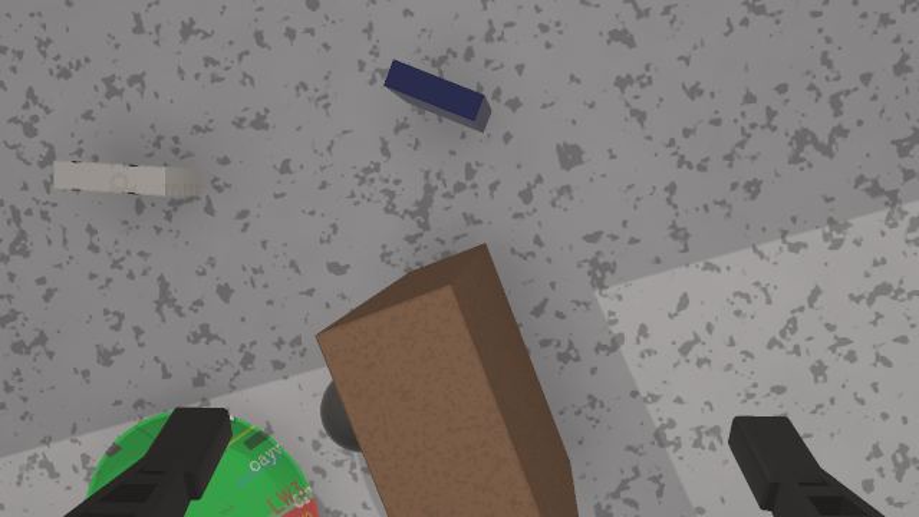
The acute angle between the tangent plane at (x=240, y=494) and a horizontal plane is 0°.
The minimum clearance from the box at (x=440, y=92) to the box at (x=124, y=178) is 116 mm.
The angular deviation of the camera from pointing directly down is 8°.
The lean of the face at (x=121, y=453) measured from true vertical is 62°.
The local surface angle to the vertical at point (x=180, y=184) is 0°.
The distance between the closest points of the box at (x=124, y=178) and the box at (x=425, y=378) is 120 mm.
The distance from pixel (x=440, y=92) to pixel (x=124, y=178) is 162 mm.
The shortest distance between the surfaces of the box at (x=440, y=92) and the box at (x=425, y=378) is 56 mm.
